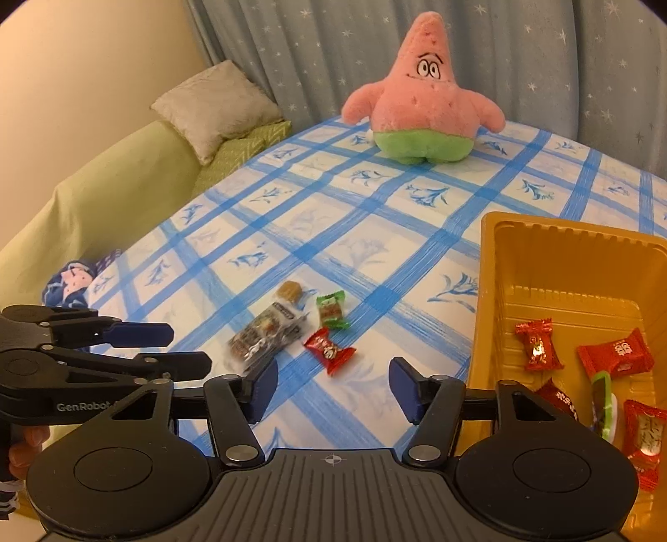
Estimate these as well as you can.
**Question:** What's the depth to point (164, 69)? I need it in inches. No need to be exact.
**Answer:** 44

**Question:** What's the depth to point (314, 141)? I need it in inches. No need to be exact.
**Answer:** 24

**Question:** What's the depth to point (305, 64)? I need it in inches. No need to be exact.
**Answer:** 36

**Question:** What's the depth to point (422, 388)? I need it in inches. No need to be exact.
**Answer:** 4

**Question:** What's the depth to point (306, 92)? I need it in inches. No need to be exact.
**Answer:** 42

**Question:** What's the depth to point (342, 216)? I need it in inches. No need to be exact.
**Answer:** 16

